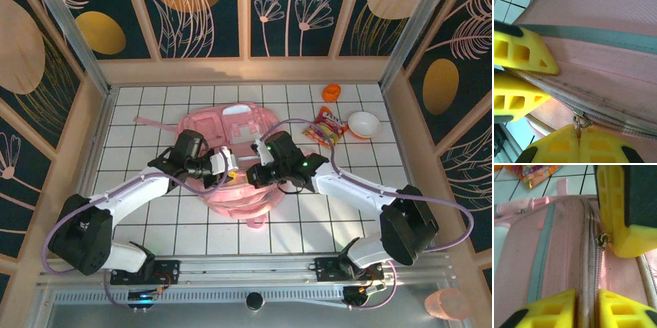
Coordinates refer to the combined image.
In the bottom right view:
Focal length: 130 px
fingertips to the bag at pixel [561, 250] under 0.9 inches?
No
